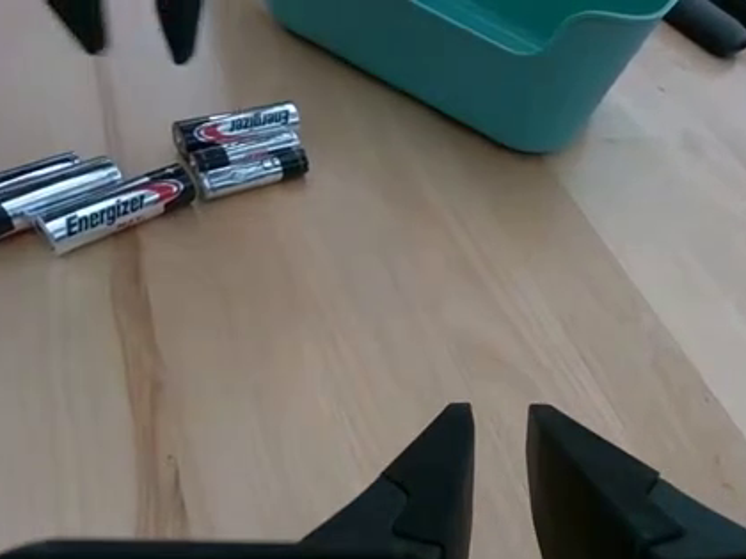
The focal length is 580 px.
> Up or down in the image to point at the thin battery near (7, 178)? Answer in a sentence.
Go up to aim at the thin battery near (7, 178).
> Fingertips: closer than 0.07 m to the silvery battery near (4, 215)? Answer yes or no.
no
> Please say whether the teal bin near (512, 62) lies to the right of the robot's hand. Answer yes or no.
yes
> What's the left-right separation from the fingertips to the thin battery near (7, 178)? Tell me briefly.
Just about 0.15 m left.
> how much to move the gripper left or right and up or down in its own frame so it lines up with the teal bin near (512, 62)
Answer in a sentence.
The alignment correction needed for the teal bin near (512, 62) in the end effector's frame is 0.02 m right and 0.07 m up.
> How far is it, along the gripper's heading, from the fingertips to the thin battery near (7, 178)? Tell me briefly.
Estimated 0.09 m.
